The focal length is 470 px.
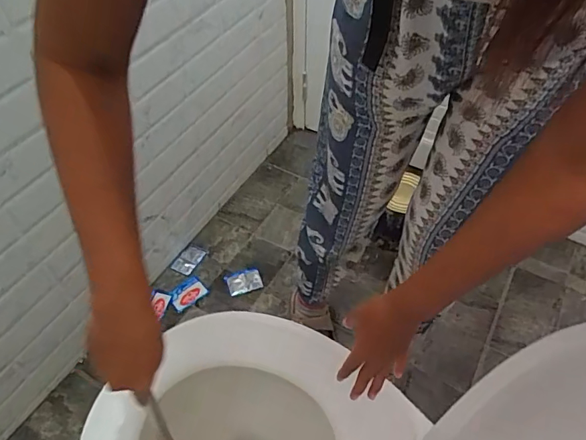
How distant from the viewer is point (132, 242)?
0.40 metres

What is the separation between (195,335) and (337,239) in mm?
275

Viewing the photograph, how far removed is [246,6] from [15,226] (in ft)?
2.28

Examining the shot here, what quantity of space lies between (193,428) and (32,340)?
425 mm

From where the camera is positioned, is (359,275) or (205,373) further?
(359,275)

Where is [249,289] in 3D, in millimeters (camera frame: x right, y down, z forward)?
(-110, 176, 1184)

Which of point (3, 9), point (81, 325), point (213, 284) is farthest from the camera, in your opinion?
point (213, 284)

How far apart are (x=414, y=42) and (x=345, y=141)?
17.4 centimetres

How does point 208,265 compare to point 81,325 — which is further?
point 208,265

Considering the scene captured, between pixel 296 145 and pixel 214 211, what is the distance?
38.7cm

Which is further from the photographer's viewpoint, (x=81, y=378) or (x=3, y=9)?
(x=81, y=378)

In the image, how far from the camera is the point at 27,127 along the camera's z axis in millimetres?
707

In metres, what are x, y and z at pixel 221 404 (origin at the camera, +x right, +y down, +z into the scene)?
(-0.104, 0.266, 0.675)

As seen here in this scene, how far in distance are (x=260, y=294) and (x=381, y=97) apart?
727 mm

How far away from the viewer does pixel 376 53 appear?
51.1cm

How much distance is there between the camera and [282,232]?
1310mm

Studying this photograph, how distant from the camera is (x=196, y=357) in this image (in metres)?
0.69

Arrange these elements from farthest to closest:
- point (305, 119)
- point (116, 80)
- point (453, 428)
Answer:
point (305, 119) > point (453, 428) > point (116, 80)

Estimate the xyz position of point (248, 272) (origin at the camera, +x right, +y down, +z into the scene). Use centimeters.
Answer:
(-11.7, 13.7, 122.0)

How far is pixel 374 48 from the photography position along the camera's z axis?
20.05 inches

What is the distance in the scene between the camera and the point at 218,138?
3.966ft

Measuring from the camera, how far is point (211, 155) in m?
1.21

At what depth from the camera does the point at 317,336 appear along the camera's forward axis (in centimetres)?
71.9
